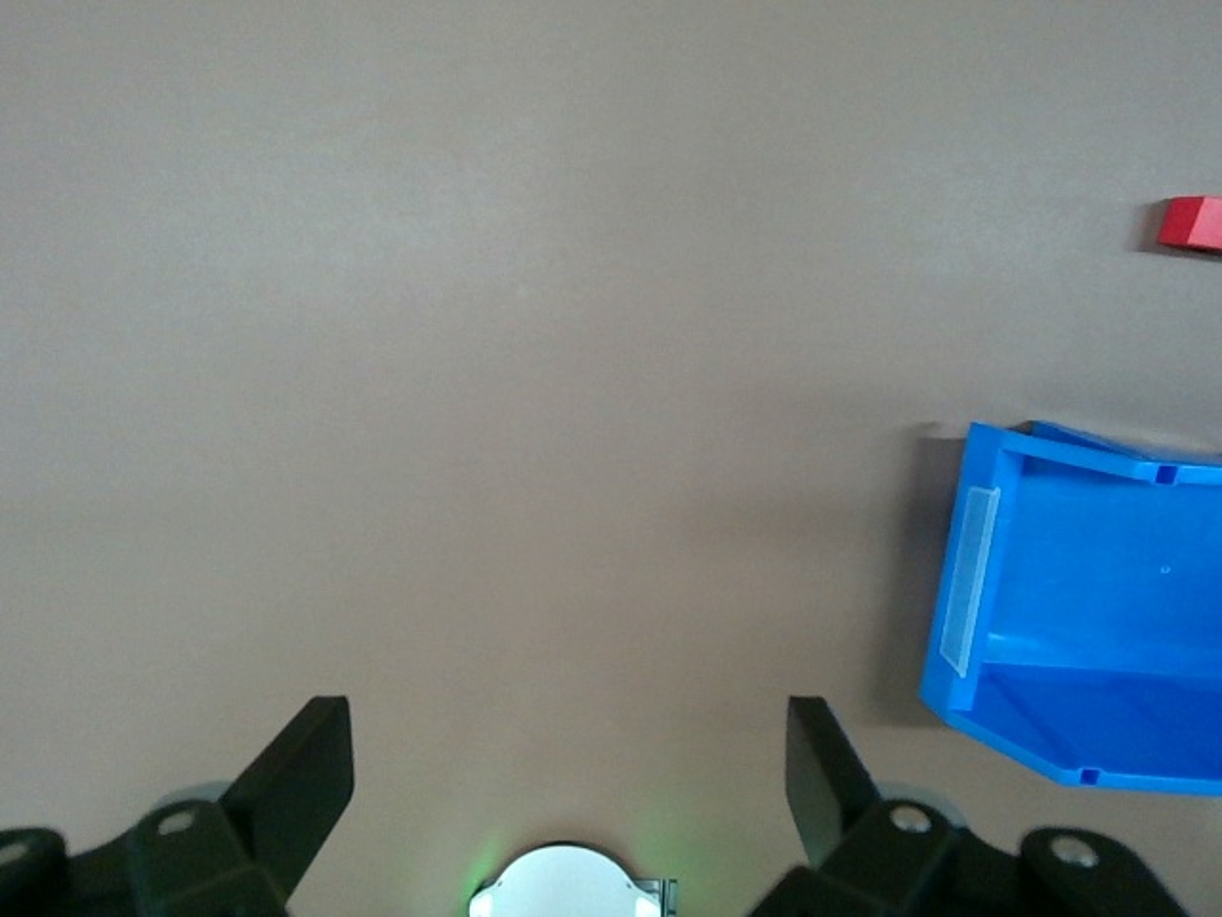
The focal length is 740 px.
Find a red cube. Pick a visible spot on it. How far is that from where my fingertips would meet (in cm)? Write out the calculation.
Where the fingertips would meet: at (570, 746), depth: about 16.4 cm
Red cube: at (1192, 222), depth: about 55.0 cm
Forward = object depth - fingertip depth = 55.0 - 16.4 = 38.6 cm
Right of the fingertips: about 44.2 cm
Down from the fingertips: about -24.5 cm
Total distance = sqrt(forward^2 + right^2 + down^2) = sqrt(38.6^2 + 44.2^2 + (-24.5)^2) = 63.6 cm
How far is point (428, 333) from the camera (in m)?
0.607
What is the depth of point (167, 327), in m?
0.612
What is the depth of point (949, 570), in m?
0.597
